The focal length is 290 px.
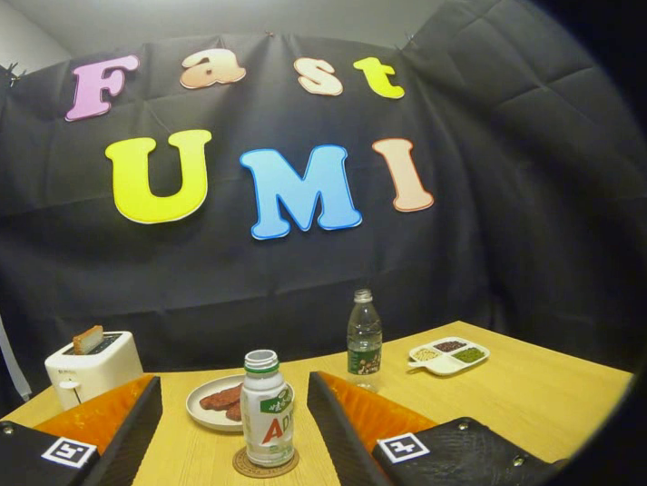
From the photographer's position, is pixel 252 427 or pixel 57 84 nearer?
pixel 252 427

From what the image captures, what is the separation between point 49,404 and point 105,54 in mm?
1361

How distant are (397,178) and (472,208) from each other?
0.358 metres

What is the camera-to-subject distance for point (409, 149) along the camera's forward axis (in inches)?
38.44

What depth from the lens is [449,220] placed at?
99.0 centimetres

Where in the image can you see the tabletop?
[539, 395]

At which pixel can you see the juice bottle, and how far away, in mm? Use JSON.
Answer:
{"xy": [268, 410], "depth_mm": 250}

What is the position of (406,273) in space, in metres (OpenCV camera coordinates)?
(0.271, 0.108, 0.911)

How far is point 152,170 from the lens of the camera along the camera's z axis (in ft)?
2.338

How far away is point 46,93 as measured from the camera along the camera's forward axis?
0.565 meters

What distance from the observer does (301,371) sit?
0.615m

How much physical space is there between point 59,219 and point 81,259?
16.4 cm

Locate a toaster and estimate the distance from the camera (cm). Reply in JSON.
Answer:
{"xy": [93, 367], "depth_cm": 29.6}

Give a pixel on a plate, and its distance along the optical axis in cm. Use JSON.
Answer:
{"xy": [208, 420], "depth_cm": 38.2}

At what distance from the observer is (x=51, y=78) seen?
1.861 ft

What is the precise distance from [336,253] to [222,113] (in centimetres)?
60.7

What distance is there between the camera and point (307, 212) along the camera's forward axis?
83.5cm

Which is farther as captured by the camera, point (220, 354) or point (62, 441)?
point (220, 354)

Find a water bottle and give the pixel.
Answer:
(364, 340)

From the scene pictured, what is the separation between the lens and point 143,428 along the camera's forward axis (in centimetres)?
8.2

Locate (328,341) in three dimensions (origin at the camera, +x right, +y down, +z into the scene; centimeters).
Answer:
(2.9, 32.3, 81.4)

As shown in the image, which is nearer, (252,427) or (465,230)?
(252,427)
